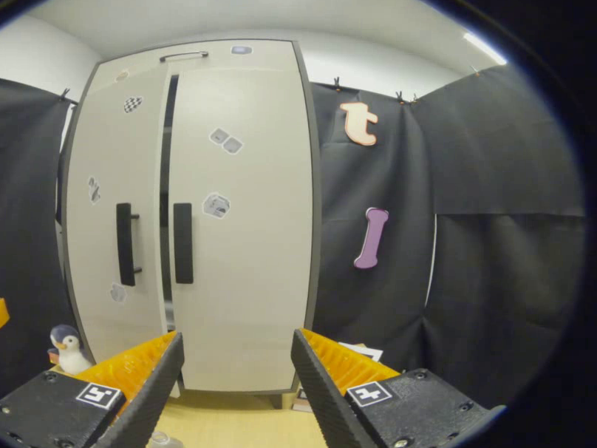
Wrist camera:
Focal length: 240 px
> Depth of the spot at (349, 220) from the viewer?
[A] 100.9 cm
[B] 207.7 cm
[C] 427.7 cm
A
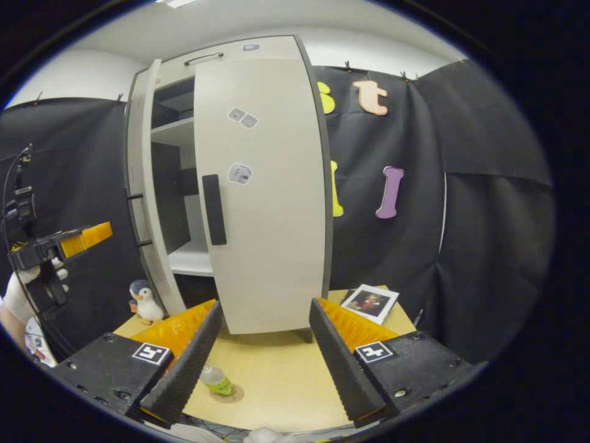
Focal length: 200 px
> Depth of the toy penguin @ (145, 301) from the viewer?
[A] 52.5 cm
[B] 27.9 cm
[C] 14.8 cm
A
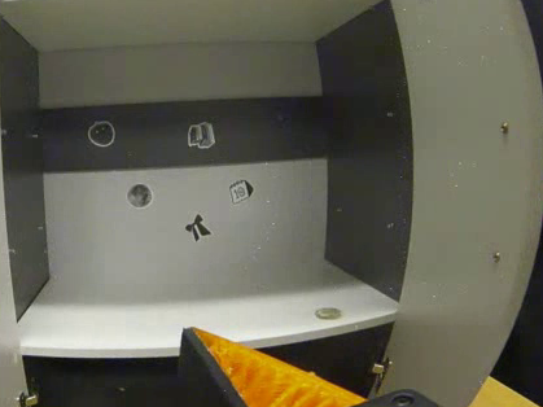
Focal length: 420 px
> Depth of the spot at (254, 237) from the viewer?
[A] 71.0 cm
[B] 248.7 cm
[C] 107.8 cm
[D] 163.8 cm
A
